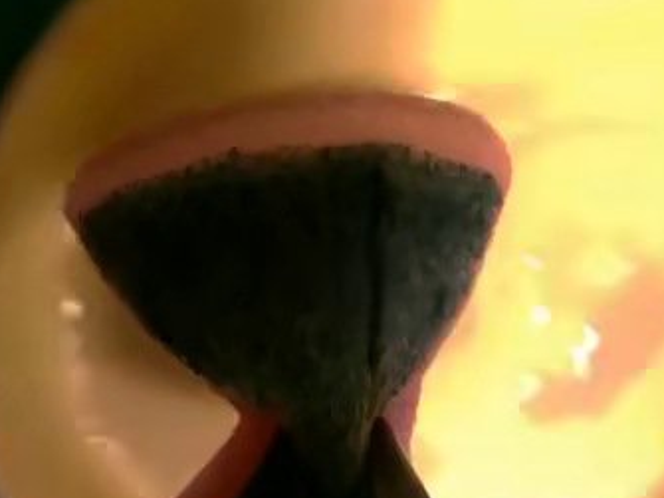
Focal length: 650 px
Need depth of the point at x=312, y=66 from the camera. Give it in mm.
That's 100 millimeters.
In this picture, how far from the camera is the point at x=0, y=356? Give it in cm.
I'd say 11.4 centimeters.
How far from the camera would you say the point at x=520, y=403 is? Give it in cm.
Roughly 15.0 centimeters.
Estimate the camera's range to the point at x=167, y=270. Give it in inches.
Approximately 3.2 inches.
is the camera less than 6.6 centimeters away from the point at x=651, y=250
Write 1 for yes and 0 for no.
0
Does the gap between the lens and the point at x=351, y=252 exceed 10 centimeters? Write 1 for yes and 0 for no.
0
